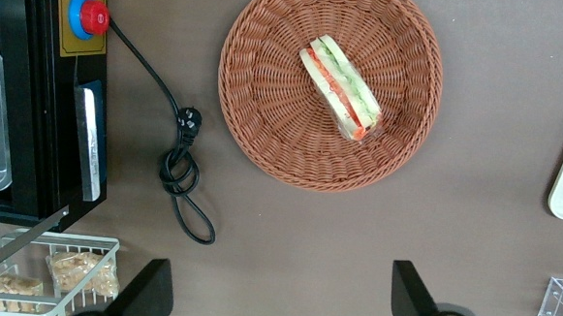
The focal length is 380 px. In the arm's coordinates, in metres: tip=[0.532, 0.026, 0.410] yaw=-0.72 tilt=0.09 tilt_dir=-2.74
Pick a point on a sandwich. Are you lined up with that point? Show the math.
Sandwich: at (339, 88)
Going straight down, the gripper lands at: (313, 114)
Offset right in the image ≈ 0.035 m
Offset up in the image ≈ 0.044 m
Image right, in the arm's axes = (cos(yaw), sin(yaw)) = (cos(-0.72), sin(-0.72)) = (0.752, -0.659)
Image up, in the arm's axes = (-sin(yaw), cos(yaw)) = (0.659, 0.752)
Move = offset right × image right + offset up × image up = 0.035 × (0.752, -0.659) + 0.044 × (0.659, 0.752) = (0.055, 0.010) m
New position = tip + move = (0.532, 0.026) + (0.055, 0.010) = (0.587, 0.036) m
Length of the move = √(0.055² + 0.010²) = 0.056 m
Lined up (within 0.02 m)? 0.056 ≥ 0.02, so no
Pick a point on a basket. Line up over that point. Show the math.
Basket: at (262, 112)
Going straight down, the gripper lands at: (313, 114)
Offset right in the image ≈ -0.075 m
Offset up in the image ≈ 0.002 m
Image right, in the arm's axes = (cos(yaw), sin(yaw)) = (cos(-0.72), sin(-0.72)) = (0.752, -0.659)
Image up, in the arm's axes = (-sin(yaw), cos(yaw)) = (0.659, 0.752)
Move = offset right × image right + offset up × image up = -0.075 × (0.752, -0.659) + 0.002 × (0.659, 0.752) = (-0.055, 0.051) m
New position = tip + move = (0.532, 0.026) + (-0.055, 0.051) = (0.477, 0.077) m
Length of the move = √((-0.055)² + 0.051²) = 0.075 m
Lined up already (within 0.02 m)? 0.075 ≥ 0.02, so no
